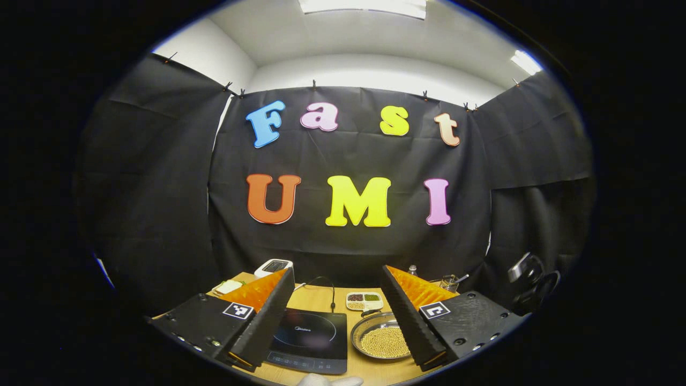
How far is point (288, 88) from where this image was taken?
928mm

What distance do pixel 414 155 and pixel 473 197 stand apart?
1.597ft

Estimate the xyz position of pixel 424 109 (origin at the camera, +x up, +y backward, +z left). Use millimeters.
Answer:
(662, -924, -559)

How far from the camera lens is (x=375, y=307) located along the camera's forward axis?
0.535 meters

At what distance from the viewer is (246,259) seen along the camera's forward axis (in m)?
0.809

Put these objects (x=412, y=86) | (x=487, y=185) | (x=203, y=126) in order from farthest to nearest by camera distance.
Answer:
(x=412, y=86) > (x=487, y=185) > (x=203, y=126)

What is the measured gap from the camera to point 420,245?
2.798 feet

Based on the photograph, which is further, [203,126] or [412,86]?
[412,86]

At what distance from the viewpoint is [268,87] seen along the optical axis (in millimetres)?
1019

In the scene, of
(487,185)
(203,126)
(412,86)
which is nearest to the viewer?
(203,126)

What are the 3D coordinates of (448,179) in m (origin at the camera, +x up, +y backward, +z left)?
(0.112, -0.866, -0.633)

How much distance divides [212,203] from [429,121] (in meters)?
1.460

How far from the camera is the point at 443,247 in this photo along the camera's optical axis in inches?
31.98

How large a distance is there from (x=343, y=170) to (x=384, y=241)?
18.78 inches

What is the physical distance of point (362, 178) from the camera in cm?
90.1

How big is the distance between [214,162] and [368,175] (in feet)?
3.081

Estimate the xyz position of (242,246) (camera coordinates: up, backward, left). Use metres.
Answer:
(-0.323, -0.808, 0.554)

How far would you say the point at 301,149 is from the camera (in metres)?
0.898

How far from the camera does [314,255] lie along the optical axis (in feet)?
2.730

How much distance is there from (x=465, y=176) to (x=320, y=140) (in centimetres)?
91.3

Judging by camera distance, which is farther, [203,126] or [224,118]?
[224,118]

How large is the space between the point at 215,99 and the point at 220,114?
0.137 m
